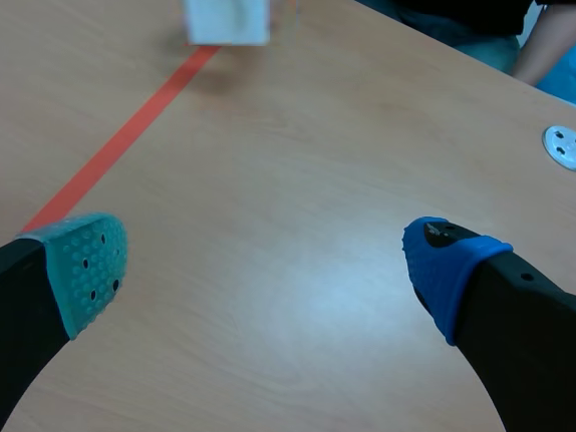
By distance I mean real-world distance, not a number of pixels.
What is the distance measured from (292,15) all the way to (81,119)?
323mm

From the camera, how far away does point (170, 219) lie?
1.176 feet

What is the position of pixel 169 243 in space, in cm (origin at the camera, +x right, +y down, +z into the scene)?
(-10.4, 2.4, 34.7)

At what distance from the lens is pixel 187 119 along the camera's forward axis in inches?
16.51

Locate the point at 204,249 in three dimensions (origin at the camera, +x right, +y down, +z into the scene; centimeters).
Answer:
(-7.4, 2.9, 35.0)

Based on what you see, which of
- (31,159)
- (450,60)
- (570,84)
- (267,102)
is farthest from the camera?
(570,84)

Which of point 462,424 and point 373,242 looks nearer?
point 462,424

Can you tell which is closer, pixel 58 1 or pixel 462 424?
pixel 462 424

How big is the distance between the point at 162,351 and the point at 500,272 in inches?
10.97

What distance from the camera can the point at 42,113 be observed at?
0.387 m

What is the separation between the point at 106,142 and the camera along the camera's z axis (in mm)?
385

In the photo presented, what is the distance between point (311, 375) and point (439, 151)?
0.313 m

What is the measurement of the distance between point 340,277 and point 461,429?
0.161 metres

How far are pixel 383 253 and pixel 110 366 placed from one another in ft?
0.840

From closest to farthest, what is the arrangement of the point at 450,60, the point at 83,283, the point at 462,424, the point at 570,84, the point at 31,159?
1. the point at 83,283
2. the point at 462,424
3. the point at 31,159
4. the point at 450,60
5. the point at 570,84

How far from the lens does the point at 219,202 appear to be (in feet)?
1.235

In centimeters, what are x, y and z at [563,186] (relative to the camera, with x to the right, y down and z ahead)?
(36.1, -3.8, 49.7)

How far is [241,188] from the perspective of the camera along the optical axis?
15.34 inches

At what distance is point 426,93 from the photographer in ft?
1.737

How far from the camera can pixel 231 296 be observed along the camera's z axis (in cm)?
33.4

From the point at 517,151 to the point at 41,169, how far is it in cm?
55.2

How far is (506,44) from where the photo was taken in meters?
0.818

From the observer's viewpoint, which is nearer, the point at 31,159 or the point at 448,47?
the point at 31,159
